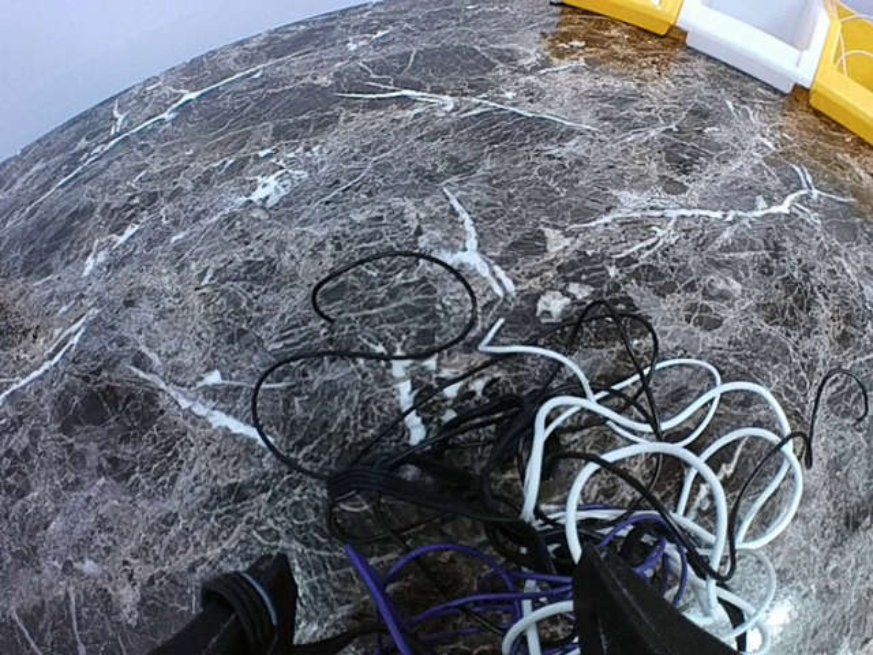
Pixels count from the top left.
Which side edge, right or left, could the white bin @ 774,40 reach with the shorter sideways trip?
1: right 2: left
1
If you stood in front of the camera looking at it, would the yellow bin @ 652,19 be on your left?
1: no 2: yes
2
